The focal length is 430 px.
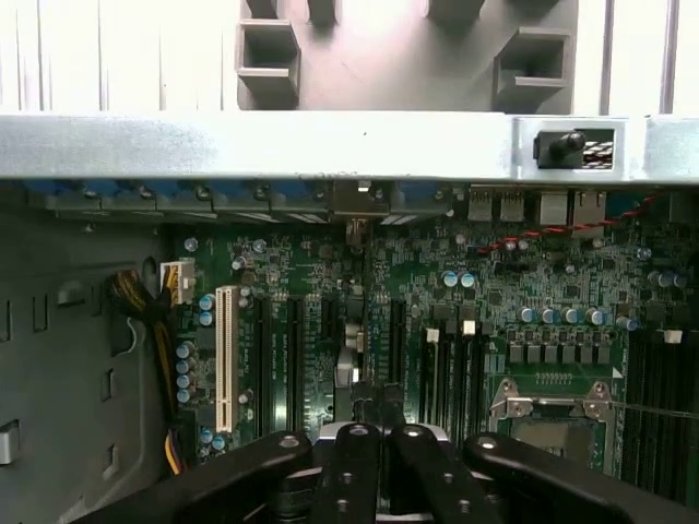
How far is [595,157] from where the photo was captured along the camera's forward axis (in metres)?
0.11

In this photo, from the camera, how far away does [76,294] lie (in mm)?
184

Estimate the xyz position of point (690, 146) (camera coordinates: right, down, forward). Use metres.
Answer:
(0.085, -0.030, 0.105)

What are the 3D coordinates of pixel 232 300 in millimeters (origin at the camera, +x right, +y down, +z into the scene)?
(-68, 20, 251)

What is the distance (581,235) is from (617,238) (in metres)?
0.05

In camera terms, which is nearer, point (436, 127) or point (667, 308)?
point (436, 127)

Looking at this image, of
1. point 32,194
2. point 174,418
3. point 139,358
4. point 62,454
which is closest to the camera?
point 32,194

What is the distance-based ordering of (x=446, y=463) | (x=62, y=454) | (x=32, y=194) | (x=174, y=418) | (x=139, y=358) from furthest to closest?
(x=174, y=418)
(x=139, y=358)
(x=62, y=454)
(x=32, y=194)
(x=446, y=463)

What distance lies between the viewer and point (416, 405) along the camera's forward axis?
0.855ft

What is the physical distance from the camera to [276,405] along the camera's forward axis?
0.864 feet

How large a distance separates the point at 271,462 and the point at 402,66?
24.8 centimetres

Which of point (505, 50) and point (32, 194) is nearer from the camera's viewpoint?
point (32, 194)

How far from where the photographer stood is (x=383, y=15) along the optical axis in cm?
26.6

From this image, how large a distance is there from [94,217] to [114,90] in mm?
139

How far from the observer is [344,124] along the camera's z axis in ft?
0.35

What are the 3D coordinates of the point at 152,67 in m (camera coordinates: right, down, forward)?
(-0.125, -0.128, 0.272)

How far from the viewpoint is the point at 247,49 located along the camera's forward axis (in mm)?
238

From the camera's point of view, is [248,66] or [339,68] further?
[339,68]

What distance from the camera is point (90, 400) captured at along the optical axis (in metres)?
0.20

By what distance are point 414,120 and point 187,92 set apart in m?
0.22

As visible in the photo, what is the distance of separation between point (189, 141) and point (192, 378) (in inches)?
7.56

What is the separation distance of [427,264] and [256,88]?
144 millimetres

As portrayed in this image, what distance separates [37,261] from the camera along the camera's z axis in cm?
16.2
